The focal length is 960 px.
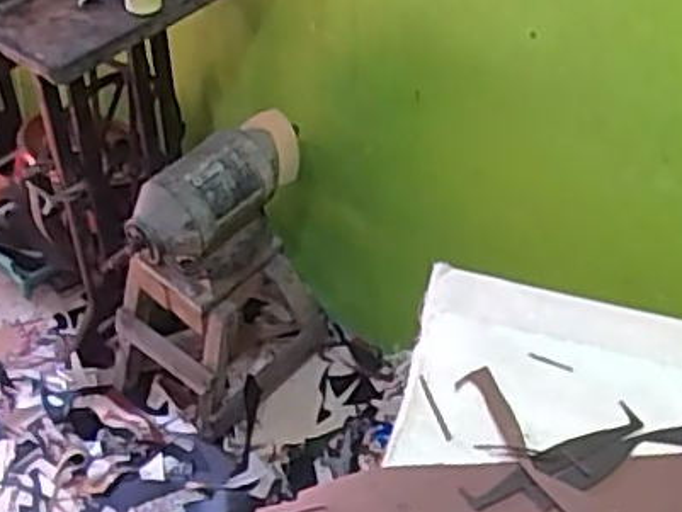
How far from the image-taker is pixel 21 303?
1.854m

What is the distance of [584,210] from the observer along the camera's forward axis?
129.0cm

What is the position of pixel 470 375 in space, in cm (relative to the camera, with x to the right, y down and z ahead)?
(10.6, 9.9, 80.0)

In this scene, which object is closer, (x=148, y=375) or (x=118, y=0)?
(x=118, y=0)

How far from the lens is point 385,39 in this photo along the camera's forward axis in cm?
142.9

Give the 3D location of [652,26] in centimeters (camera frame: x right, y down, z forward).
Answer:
(34.7, -25.7, 111.8)

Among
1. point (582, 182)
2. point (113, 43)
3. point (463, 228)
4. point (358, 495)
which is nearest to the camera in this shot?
point (358, 495)

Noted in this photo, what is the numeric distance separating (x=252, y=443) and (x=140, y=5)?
77.2 cm

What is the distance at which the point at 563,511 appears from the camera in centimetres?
70.9

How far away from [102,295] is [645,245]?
97.9 cm

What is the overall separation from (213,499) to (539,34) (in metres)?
0.872

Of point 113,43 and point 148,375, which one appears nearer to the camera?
point 113,43

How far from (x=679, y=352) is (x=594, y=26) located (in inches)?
19.51

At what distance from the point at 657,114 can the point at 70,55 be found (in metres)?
0.707

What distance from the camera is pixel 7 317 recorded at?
1862mm

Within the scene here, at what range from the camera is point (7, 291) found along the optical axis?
6.135 feet

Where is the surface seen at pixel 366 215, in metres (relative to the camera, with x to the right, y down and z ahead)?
(0.040, -0.066, 1.575)

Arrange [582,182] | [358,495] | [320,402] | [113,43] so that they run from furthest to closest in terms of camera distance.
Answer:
[320,402] > [582,182] > [113,43] > [358,495]

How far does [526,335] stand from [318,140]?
0.806m

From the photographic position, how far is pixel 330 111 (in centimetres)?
152.9

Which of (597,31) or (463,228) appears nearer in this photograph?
(597,31)

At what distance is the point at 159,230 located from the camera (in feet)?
4.321

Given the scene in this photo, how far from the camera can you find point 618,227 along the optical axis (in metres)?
1.270
